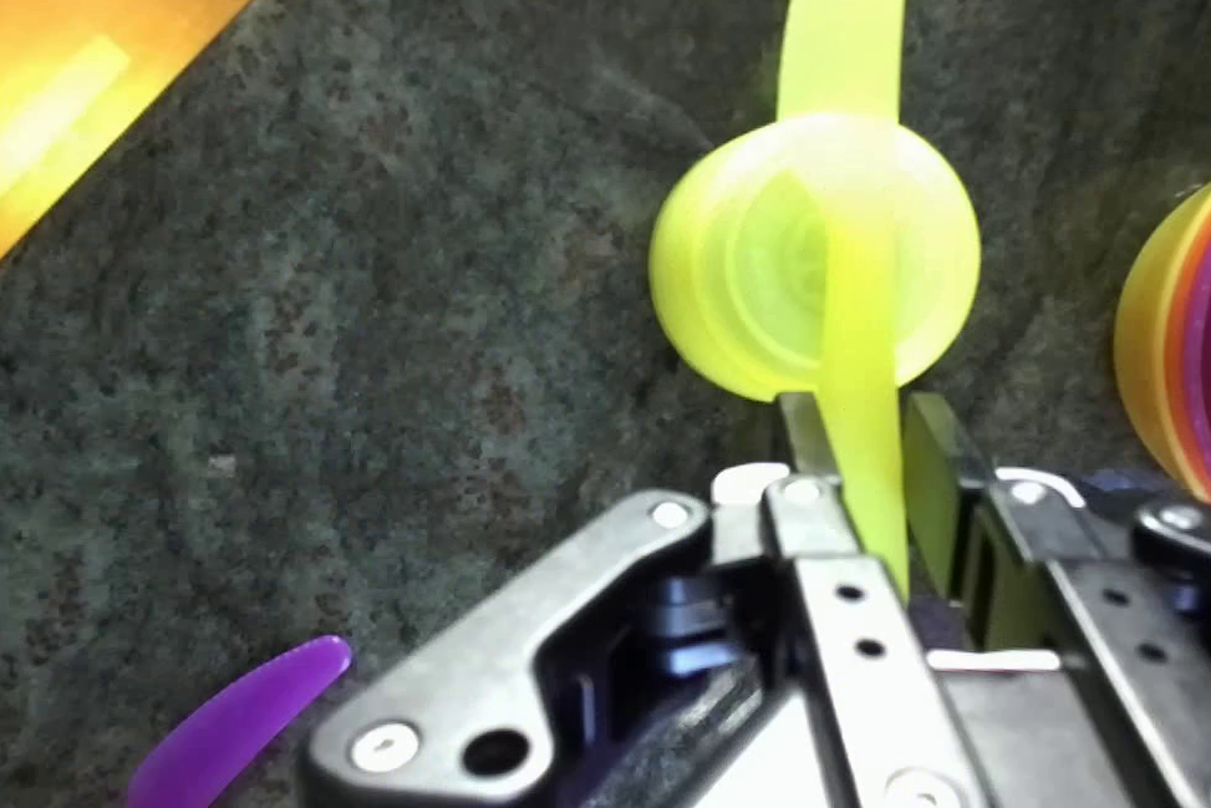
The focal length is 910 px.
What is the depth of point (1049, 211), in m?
0.260
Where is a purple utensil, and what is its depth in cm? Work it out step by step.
Position in the image: (239, 721)
Edge pixels: (211, 698), (261, 750)
Size in the image = √((261 − 211)² + (750 − 698)²) = 72 px
Actual size ≈ 2.1 cm
Depth = focal length × actual size / size in the image = 910 × 2.1 / 72 = 26.5 cm
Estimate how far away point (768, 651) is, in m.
0.114
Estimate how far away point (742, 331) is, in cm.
17.7
